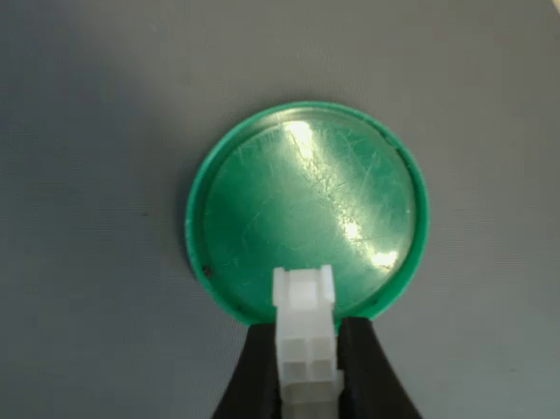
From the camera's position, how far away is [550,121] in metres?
0.210

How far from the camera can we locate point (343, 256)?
0.209 metres

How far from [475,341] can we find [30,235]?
0.169m

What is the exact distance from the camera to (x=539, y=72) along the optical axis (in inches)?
8.09

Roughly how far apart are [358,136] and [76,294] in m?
0.112

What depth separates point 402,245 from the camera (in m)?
0.211

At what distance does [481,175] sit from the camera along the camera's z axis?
8.32 inches

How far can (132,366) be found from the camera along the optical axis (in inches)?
8.29

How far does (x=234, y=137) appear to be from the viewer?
19.1cm

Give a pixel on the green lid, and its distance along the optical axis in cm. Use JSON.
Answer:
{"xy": [307, 208], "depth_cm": 20.3}

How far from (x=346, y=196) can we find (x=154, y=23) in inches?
3.38

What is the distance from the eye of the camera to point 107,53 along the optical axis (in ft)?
0.608

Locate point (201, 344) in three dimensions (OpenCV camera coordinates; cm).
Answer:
(-2.9, 5.0, 21.2)

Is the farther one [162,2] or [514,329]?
[514,329]

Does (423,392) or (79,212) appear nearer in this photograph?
(79,212)

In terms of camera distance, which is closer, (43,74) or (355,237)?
(43,74)

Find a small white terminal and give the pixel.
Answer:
[305, 333]

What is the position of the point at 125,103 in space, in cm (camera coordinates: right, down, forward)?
(-5.1, -3.5, 18.9)

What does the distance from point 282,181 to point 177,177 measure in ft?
0.118
